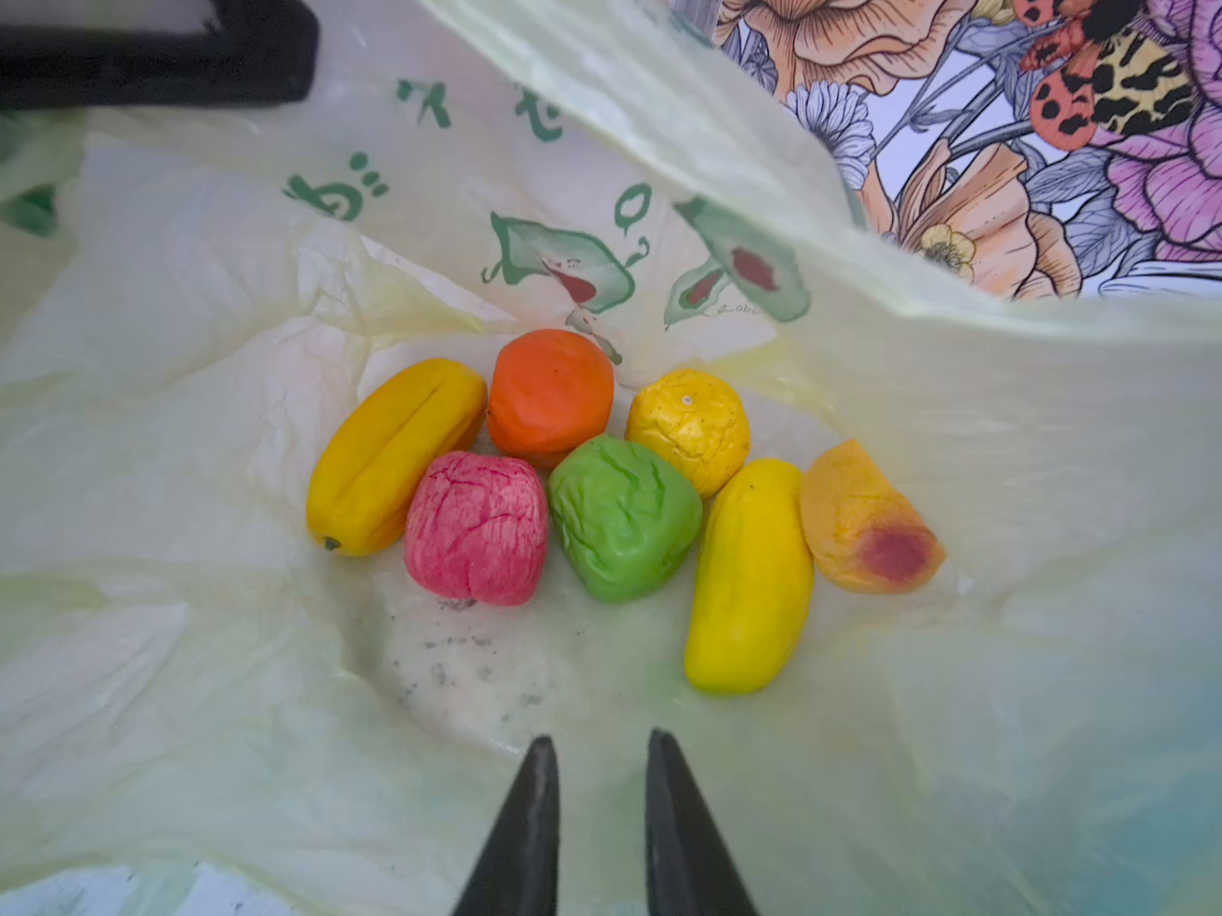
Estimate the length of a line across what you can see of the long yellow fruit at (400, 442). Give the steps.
Real size ≈ 11.0 cm
Edges: (322, 544), (461, 364)
Apparent size = √((461 - 322)² + (544 - 364)²) = 227 px
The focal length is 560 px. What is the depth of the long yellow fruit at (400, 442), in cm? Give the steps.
Distance = focal length × real size / apparent size = 560 × 11.0 / 227 = 27.1 cm
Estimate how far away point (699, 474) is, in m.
0.300
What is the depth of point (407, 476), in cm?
26.7
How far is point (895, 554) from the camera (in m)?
0.243
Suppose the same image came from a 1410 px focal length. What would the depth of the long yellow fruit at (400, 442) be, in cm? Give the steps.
Distance = focal length × real size / apparent size = 1410 × 11.0 / 227 = 68.3 cm
